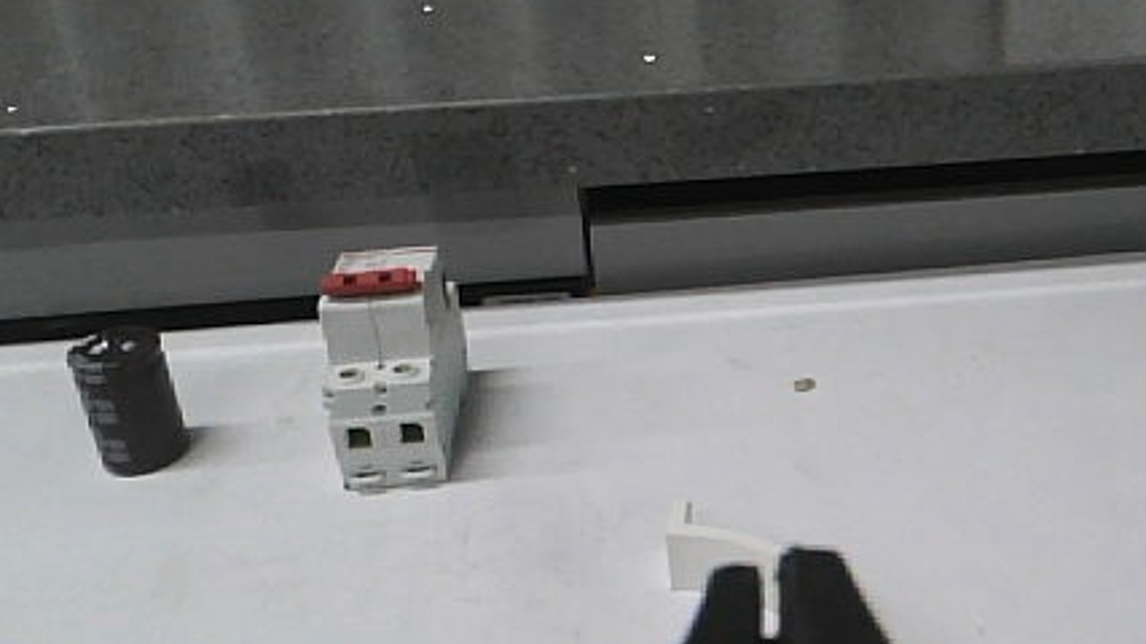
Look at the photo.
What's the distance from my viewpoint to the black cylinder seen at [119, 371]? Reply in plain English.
Close to 46.2 cm.
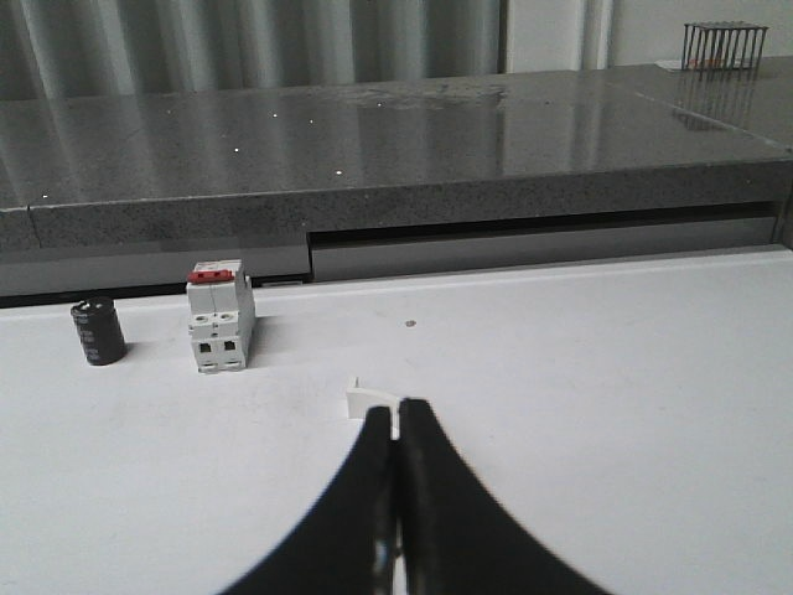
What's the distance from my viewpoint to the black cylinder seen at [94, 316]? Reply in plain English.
Close to 46.2 cm.
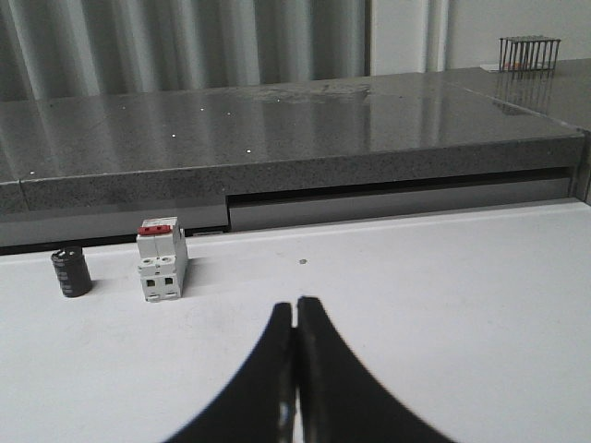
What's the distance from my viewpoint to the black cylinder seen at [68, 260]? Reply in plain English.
Close to 46.5 cm.
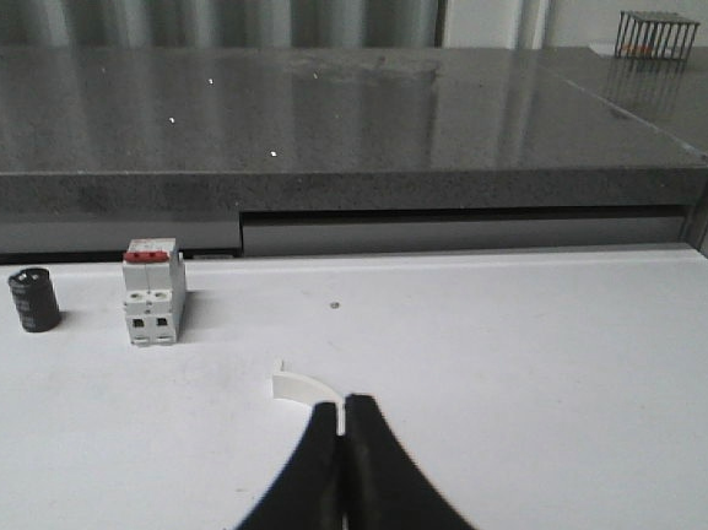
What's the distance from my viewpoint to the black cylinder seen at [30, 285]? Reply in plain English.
Close to 47.2 cm.
